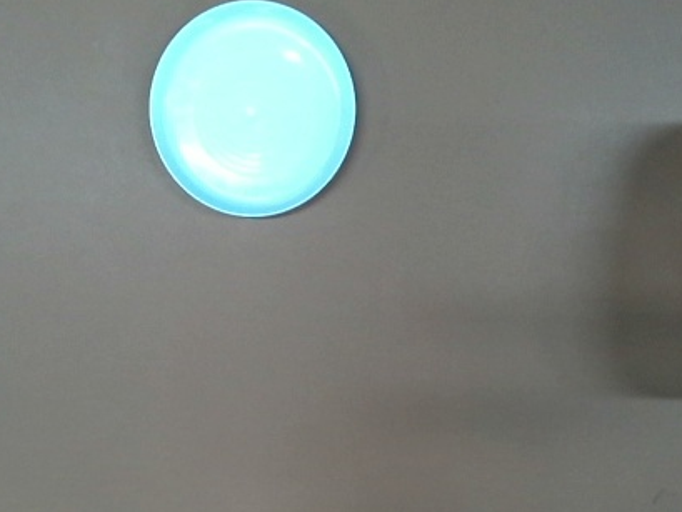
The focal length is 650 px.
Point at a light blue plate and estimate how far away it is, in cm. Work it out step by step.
Location: (254, 92)
Edges: (253, 0), (253, 215)
Apparent span = 215 − 0 = 215 px
True span ≈ 18.6 cm
Depth = focal length × true span / apparent span = 650 × 18.6 / 215 = 56.2 cm
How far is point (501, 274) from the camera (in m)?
0.613
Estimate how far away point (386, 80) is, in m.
0.583
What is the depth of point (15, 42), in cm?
58.9
